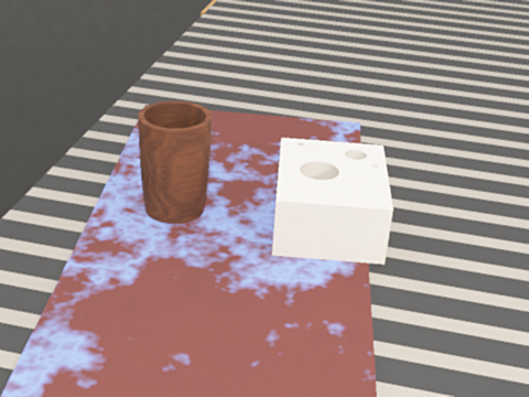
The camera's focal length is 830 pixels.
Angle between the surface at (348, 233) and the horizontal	90 degrees
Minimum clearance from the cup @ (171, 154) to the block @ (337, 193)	58 millimetres
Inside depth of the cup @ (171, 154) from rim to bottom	81 millimetres
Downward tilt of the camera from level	30 degrees
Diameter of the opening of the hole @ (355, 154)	19 millimetres
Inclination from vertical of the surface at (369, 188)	90 degrees
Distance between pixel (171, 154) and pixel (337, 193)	134 millimetres
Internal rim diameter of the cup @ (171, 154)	50 millimetres
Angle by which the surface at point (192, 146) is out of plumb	1 degree
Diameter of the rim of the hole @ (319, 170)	33 millimetres
